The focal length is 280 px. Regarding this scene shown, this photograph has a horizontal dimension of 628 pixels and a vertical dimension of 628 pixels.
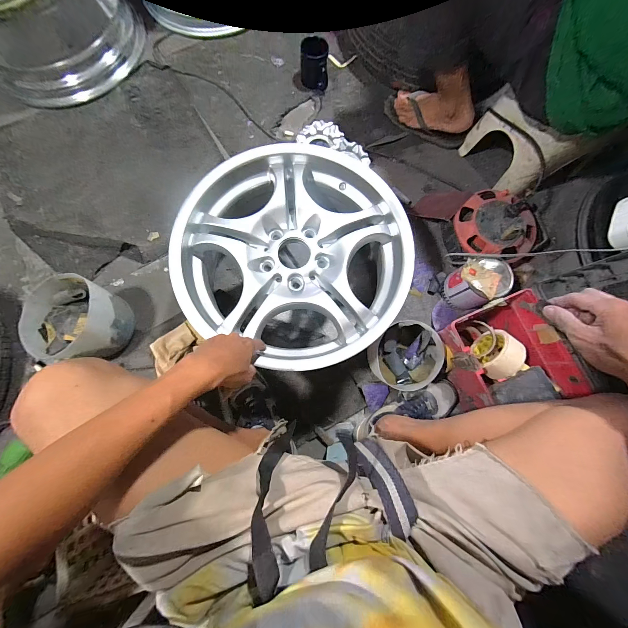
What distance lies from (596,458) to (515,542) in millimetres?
130

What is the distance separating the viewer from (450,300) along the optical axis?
0.712 meters

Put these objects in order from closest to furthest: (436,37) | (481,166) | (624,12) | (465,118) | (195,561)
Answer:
(195,561), (624,12), (436,37), (465,118), (481,166)

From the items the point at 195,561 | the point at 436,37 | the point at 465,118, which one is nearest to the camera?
the point at 195,561

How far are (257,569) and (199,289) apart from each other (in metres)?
0.445

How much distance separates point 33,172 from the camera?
80.6cm

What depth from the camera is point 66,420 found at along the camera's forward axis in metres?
0.301

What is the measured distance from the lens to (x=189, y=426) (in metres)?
0.389

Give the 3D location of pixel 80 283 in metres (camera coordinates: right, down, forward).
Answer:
(-0.502, -0.066, 0.606)

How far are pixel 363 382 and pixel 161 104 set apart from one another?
97.1cm

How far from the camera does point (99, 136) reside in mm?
830

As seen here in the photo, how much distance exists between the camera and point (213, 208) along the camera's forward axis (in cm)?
58.4

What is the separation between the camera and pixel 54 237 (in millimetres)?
762

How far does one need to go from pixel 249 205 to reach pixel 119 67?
0.703 meters

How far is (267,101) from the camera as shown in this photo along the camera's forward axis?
0.844 meters

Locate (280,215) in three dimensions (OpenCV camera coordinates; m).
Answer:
(-0.069, -0.201, 0.575)

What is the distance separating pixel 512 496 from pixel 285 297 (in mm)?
431

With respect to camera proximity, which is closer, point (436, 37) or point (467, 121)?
point (436, 37)

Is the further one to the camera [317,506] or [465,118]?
[465,118]

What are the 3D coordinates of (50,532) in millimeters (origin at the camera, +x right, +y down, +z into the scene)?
(-207, 172, 221)

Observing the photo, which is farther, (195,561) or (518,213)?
(518,213)

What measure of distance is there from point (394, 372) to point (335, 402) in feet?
0.524

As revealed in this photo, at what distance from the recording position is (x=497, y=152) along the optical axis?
2.650ft
